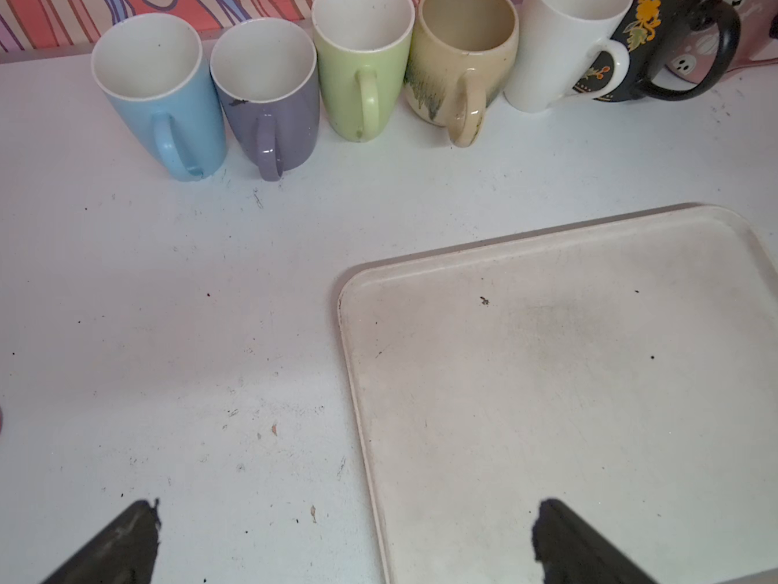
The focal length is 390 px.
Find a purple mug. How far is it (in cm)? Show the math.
Position in the image: (263, 55)
Edge pixels: (224, 112), (318, 83)
Span in the image = √((318 − 224)² + (112 − 83)²) = 98 px
Real span ≈ 7.8 cm
Depth = focal length × real span / span in the image = 390 × 7.8 / 98 = 31.0 cm
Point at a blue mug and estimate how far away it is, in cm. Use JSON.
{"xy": [151, 72], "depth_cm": 32.9}
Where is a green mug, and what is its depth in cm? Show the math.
Position in the image: (363, 14)
Edge pixels: (319, 57), (407, 57)
Span in the image = 407 − 319 = 88 px
Real span ≈ 7.0 cm
Depth = focal length × real span / span in the image = 390 × 7.0 / 88 = 31.0 cm
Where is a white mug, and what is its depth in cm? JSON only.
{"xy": [576, 4], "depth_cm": 34.5}
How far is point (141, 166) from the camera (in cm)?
38.4
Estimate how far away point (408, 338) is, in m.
0.33
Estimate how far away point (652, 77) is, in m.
0.39
